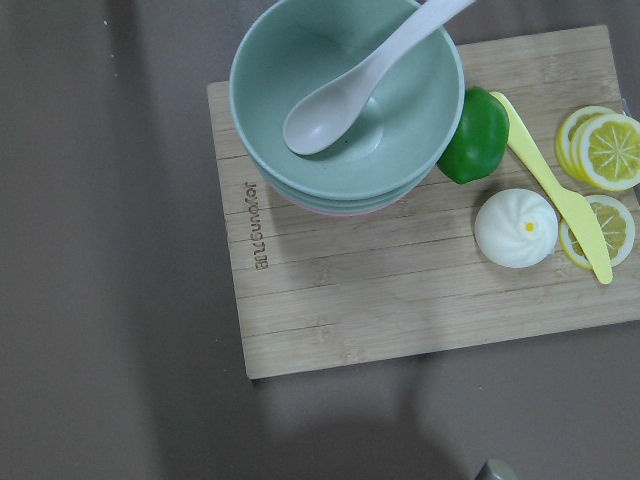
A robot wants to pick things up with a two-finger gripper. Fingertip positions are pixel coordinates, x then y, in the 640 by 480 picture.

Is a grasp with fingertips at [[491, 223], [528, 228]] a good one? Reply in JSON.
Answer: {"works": false, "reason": "too_narrow"}

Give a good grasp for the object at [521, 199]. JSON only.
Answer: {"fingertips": [[497, 178], [521, 280]]}

